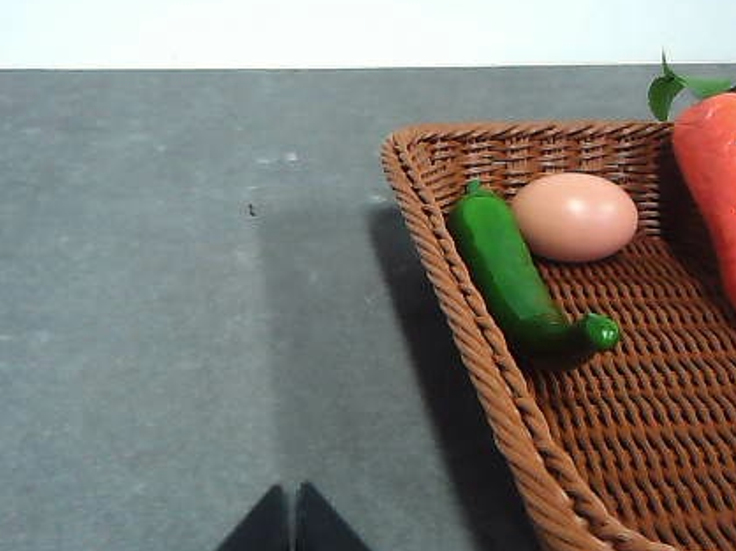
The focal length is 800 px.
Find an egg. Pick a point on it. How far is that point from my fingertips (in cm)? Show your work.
Where the fingertips would meet: pixel (299, 506), depth ≈ 12.3 cm
Egg: pixel (574, 217), depth ≈ 38.0 cm
Forward = object depth - fingertip depth = 38.0 - 12.3 = 25.7 cm
Right of the fingertips ≈ 13.2 cm
Down from the fingertips ≈ -7.6 cm
Straight-line distance = sqrt(forward^2 + right^2 + down^2) = sqrt(25.7^2 + 13.2^2 + (-7.6)^2) = 29.9 cm
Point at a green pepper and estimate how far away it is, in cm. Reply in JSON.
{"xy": [539, 331], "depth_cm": 30.5}
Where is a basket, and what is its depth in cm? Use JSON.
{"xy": [677, 462], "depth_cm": 28.7}
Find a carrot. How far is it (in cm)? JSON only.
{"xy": [721, 138], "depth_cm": 37.5}
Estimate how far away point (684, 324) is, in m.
0.357
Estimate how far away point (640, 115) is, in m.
0.620
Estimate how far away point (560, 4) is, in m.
0.718
